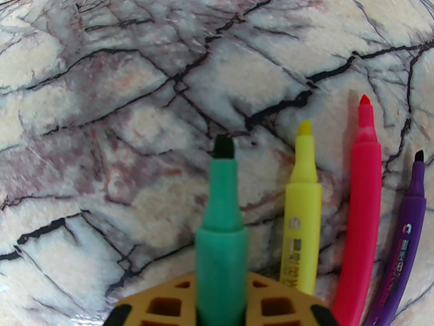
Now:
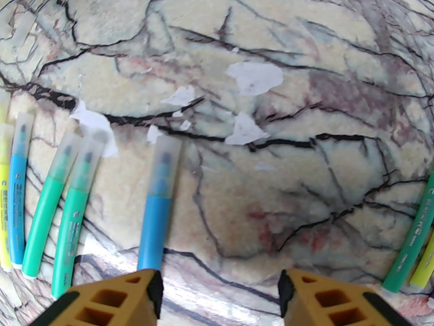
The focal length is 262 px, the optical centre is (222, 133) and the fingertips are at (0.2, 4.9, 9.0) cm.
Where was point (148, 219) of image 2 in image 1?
out of view
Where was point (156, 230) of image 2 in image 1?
out of view
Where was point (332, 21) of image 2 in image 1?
[8, 72]
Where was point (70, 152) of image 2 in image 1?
out of view
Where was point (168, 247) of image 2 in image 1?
out of view
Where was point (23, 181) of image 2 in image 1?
out of view
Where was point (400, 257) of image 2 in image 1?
out of view
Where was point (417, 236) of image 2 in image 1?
out of view
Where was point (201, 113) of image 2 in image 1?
out of view
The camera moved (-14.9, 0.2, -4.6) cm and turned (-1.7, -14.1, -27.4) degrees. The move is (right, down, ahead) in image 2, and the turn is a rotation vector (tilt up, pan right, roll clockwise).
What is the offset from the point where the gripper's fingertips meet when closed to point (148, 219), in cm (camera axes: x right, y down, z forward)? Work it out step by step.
Same point in image 1: out of view, so can't triangulate
Estimated depth ≈ 14.3 cm
Right of the camera ≈ -4.3 cm
Down from the camera ≈ 5.0 cm
Offset = (right, down, depth) − fingertips = (-4.3, 5.0, 14.3) − (0.2, 4.9, 9.0) = (-4.5, 0.1, 5.3) cm
Between the fingers? no
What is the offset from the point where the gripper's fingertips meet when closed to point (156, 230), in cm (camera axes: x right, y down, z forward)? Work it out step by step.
Same point in image 1: out of view, so can't triangulate
Estimated depth ≈ 14.2 cm
Right of the camera ≈ -3.9 cm
Down from the camera ≈ 5.6 cm
Offset = (right, down, depth) − fingertips = (-3.9, 5.6, 14.2) − (0.2, 4.9, 9.0) = (-4.1, 0.7, 5.2) cm
Between the fingers? no
